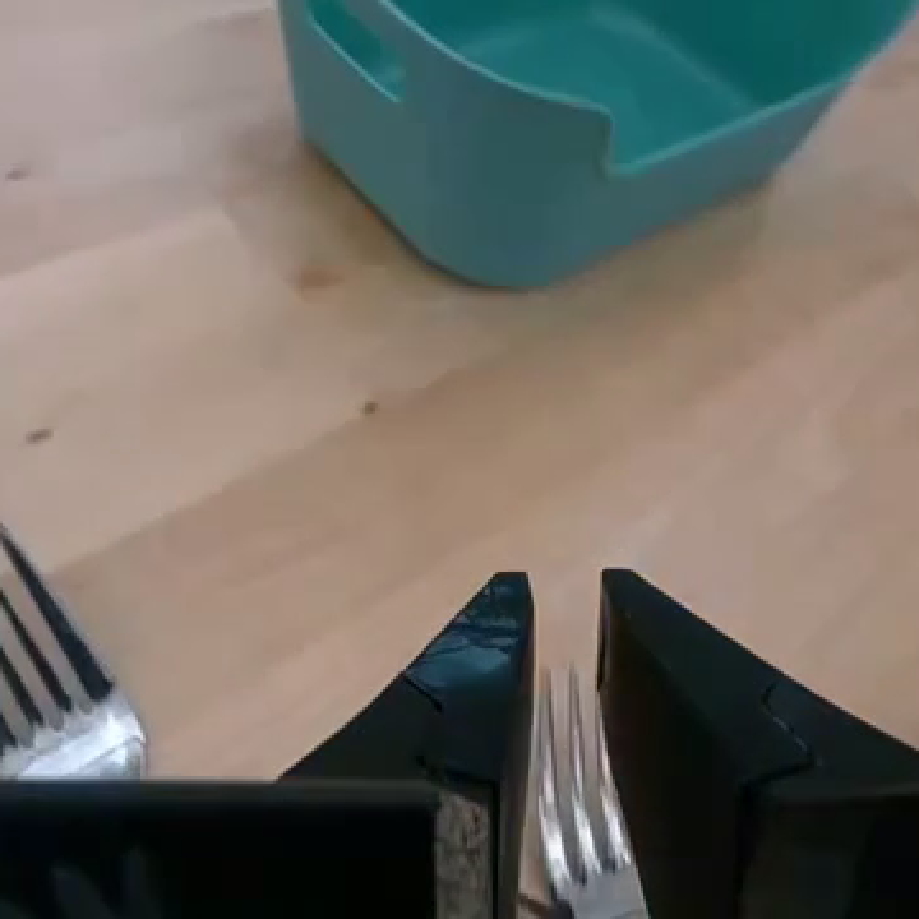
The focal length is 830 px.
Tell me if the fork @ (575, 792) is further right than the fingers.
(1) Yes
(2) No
1
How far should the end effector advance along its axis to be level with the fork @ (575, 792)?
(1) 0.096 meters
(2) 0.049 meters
2
